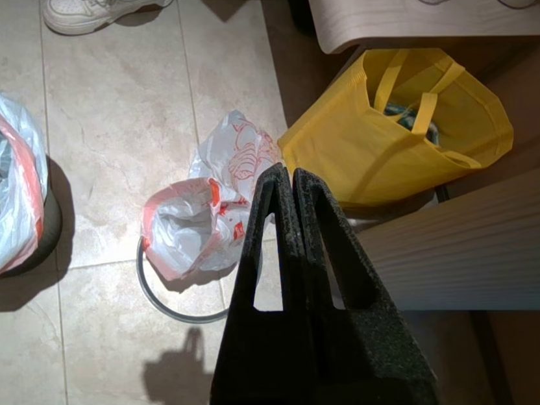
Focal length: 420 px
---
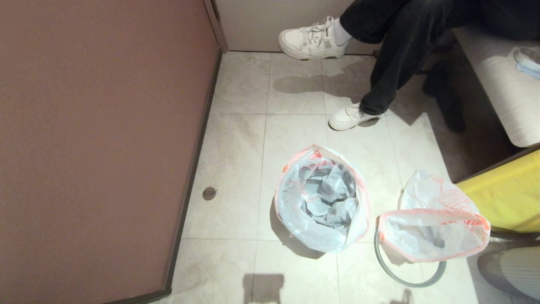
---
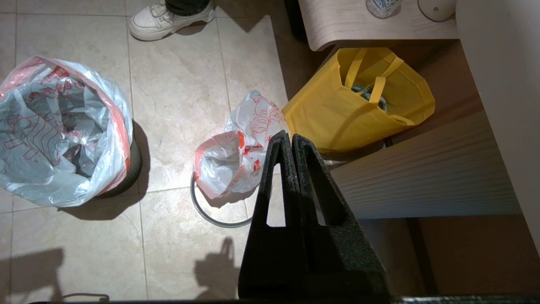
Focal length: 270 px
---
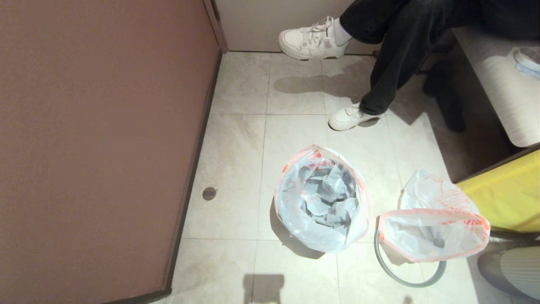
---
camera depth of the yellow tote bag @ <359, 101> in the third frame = 62.6 cm
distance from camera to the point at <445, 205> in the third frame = 47.1 cm
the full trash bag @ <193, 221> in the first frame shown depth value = 76.5 cm
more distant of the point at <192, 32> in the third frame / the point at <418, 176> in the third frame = the point at <192, 32> in the third frame
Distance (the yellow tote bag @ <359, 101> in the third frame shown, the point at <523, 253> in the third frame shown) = 52.8 cm
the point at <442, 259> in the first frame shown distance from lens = 53.2 cm
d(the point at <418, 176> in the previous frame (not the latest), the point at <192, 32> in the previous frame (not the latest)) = 85.4 cm
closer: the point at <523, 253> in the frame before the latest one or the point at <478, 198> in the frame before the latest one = the point at <478, 198> in the frame before the latest one
